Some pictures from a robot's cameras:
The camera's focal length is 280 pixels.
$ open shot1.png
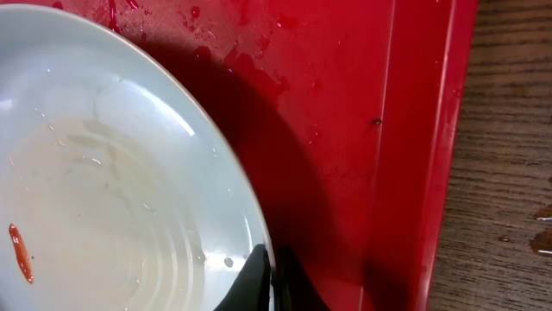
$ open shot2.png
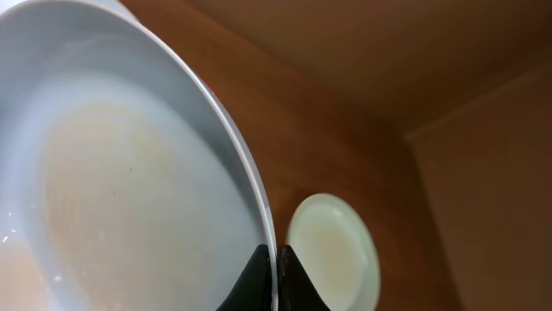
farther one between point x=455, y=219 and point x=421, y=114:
point x=421, y=114
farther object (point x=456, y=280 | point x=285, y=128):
point x=456, y=280
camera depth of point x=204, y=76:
42.1 cm
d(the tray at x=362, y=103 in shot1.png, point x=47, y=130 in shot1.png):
13.0 cm
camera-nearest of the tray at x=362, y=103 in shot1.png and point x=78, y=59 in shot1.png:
the tray at x=362, y=103 in shot1.png
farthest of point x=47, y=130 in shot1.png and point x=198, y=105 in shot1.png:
point x=47, y=130 in shot1.png
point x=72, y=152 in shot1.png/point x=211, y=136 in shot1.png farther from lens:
point x=72, y=152 in shot1.png
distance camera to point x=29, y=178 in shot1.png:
12.8 cm
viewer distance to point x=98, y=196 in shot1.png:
11.6 cm
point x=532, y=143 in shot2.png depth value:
55.6 cm
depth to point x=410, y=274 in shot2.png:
51.6 cm
